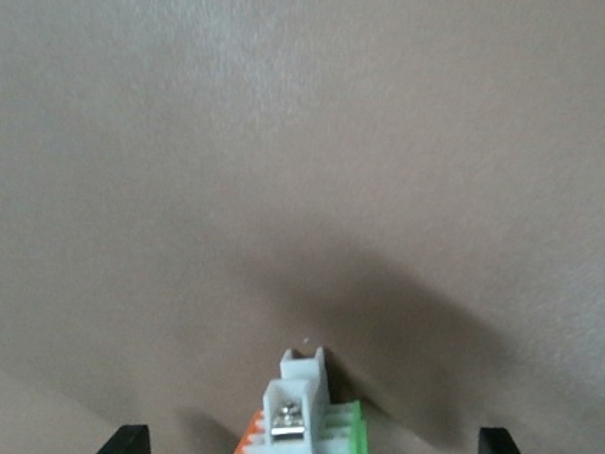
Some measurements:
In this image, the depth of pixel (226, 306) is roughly 16.2 cm.
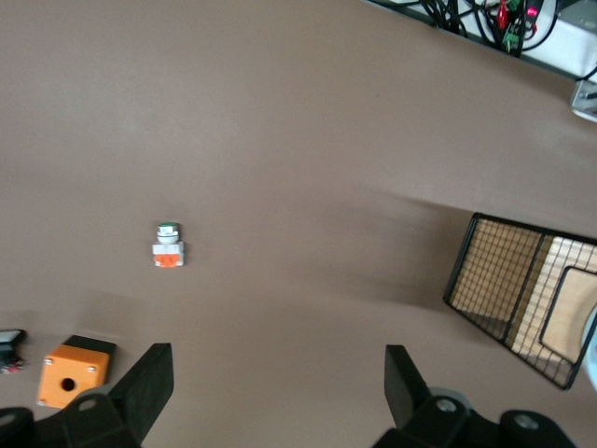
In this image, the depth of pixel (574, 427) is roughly 67.4 cm.
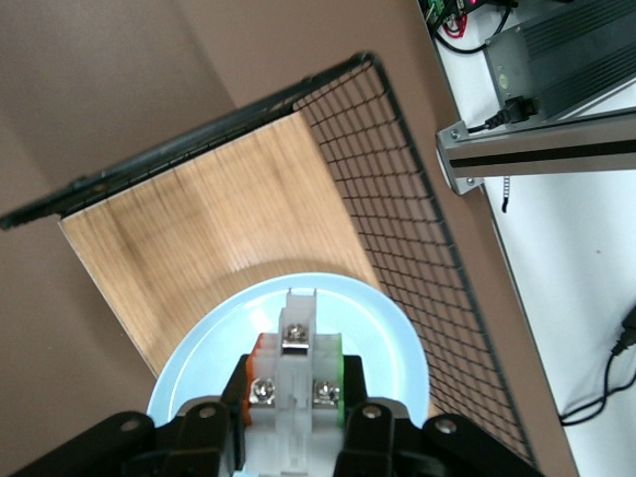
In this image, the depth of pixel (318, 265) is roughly 27.9 cm.
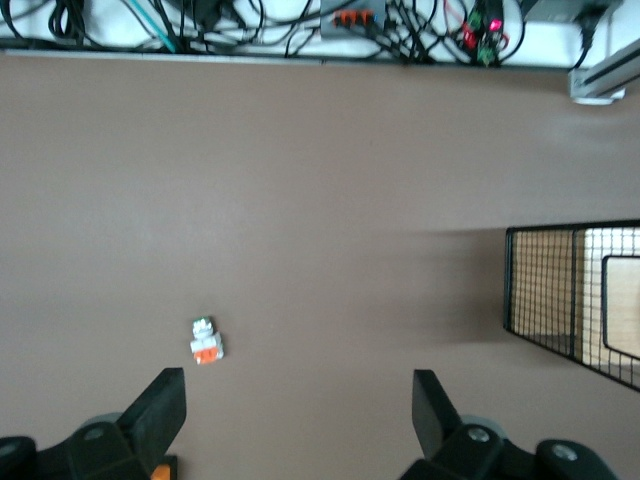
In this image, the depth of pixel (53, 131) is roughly 57.2 cm.
